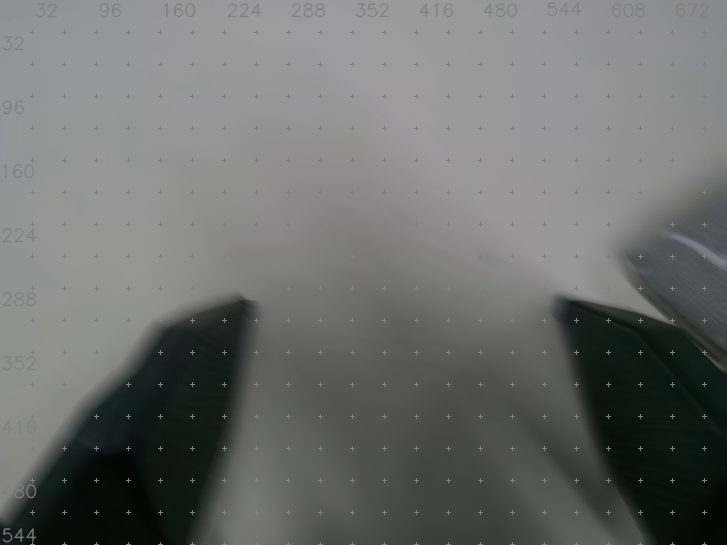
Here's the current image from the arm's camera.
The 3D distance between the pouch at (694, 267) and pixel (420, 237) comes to 5.8 cm.
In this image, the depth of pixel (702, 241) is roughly 9.5 cm.
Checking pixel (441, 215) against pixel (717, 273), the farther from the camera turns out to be pixel (441, 215).
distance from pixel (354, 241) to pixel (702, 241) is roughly 7.5 cm
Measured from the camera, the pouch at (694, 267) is 9.4 cm away.
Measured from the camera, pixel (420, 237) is 11.3 cm away.
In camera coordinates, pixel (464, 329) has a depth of 10.0 cm.
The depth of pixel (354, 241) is 11.3 cm.
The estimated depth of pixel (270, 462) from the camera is 8.7 cm.
